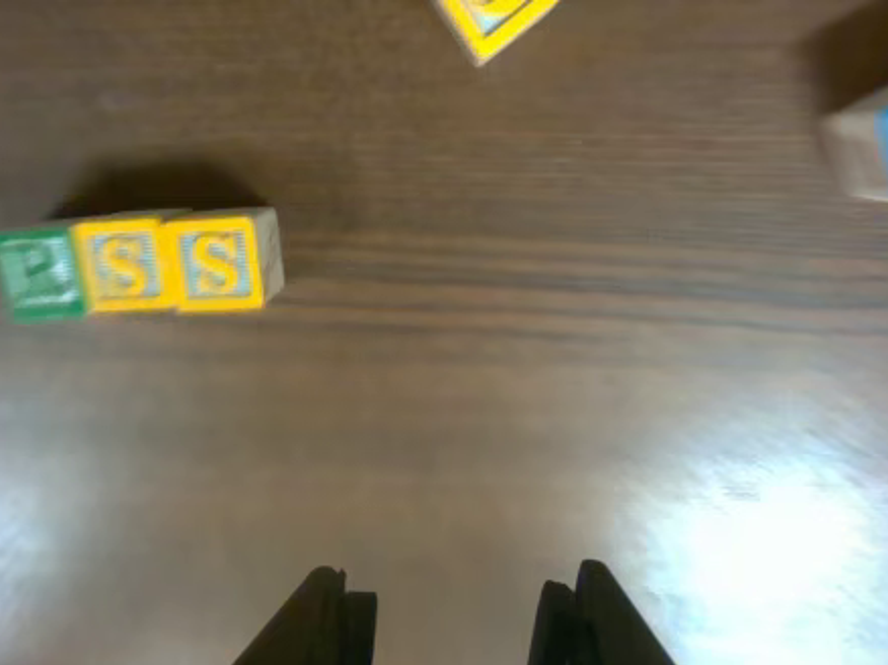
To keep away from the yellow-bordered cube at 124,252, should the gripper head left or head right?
right
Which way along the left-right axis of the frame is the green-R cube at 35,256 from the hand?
left
